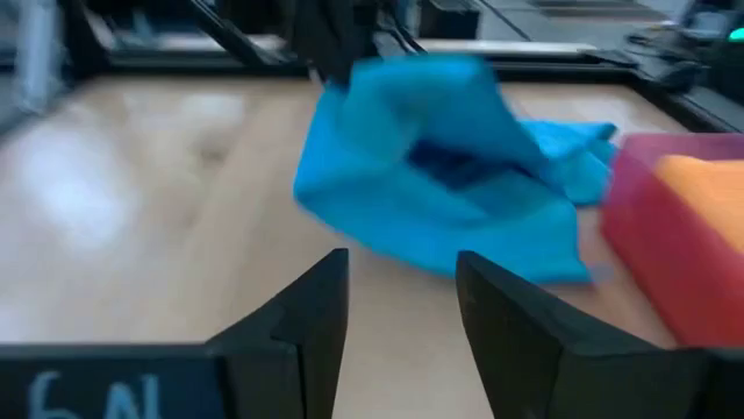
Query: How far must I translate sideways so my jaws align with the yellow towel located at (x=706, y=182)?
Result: right: 168 millimeters
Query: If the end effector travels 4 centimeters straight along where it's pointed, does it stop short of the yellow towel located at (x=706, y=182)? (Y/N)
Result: Y
